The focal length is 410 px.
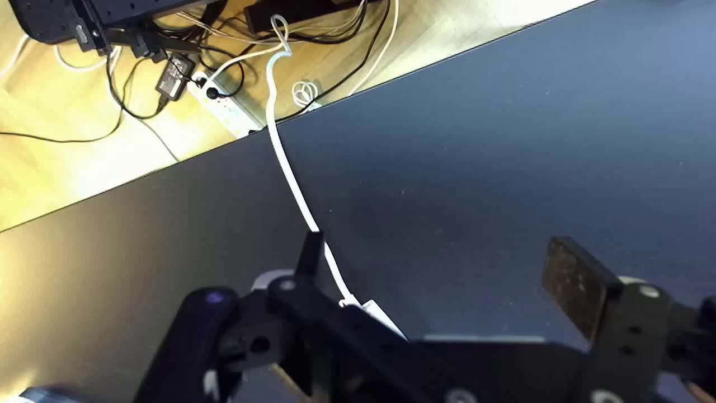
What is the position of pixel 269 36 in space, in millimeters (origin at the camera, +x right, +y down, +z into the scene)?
(-322, -594, 1459)

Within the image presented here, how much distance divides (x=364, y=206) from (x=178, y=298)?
31.2 cm

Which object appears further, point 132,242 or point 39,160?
point 39,160

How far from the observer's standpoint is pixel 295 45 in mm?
1448

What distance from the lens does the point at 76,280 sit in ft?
1.987

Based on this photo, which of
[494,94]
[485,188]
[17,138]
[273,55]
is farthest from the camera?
[17,138]

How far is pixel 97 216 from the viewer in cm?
57.1

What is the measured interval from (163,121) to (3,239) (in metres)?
1.202

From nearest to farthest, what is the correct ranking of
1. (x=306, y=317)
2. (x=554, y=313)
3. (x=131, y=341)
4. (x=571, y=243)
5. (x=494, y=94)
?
(x=306, y=317) < (x=571, y=243) < (x=494, y=94) < (x=554, y=313) < (x=131, y=341)

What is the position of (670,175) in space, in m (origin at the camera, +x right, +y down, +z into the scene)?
(0.380, -0.035, 0.502)

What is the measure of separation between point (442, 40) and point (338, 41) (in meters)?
0.358

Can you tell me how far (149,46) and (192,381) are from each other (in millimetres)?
1471

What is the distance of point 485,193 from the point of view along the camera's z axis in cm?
52.5

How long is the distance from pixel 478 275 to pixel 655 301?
464 mm

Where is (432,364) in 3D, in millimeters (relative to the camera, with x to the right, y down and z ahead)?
(13, 30, 77)

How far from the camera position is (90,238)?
1.911 feet

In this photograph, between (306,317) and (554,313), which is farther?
(554,313)

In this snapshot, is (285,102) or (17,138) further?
(17,138)

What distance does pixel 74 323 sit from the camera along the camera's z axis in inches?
24.83

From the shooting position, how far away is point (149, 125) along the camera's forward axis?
170.6cm

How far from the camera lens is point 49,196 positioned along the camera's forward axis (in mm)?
1840

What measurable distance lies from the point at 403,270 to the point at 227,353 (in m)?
0.475

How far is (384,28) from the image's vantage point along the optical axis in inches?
55.31
